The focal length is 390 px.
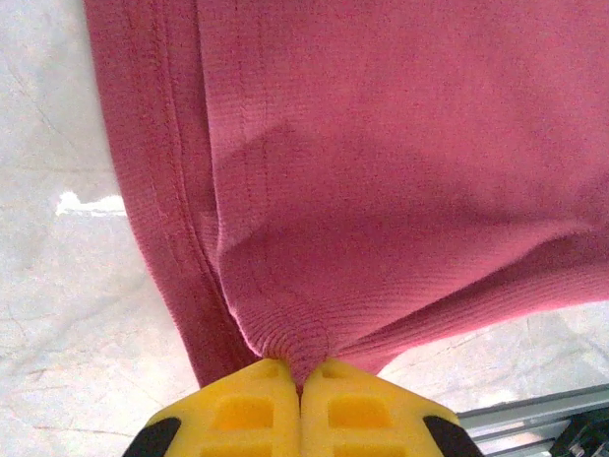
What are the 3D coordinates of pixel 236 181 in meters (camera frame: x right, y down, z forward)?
(-0.021, -0.014, 0.119)

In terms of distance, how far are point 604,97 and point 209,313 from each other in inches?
7.21

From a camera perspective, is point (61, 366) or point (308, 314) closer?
point (308, 314)

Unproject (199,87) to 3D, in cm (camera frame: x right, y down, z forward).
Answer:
(-3.0, -4.0, 10.7)

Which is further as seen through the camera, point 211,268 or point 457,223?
point 457,223

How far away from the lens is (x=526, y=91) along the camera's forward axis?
0.486 feet

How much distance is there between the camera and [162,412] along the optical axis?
0.065 meters

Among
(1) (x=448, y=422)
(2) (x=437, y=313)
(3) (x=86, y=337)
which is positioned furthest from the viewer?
(2) (x=437, y=313)

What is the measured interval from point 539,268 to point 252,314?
138 millimetres

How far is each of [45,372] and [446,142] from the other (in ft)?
0.547

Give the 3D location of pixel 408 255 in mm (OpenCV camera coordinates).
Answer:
(39, 10, 144)

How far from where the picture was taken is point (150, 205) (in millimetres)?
114

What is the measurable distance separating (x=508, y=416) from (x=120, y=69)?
339 millimetres

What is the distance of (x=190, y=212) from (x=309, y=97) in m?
0.051

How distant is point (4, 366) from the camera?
0.126 metres

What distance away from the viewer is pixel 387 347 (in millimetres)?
152

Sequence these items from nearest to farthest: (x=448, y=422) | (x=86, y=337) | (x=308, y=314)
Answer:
(x=448, y=422) → (x=308, y=314) → (x=86, y=337)

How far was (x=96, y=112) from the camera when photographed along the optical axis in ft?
0.334

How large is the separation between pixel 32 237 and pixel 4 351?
4.4 centimetres

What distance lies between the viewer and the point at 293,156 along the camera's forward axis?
0.404 feet

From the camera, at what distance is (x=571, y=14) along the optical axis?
0.140 meters

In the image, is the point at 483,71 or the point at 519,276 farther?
the point at 519,276

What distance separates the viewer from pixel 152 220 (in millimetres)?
116
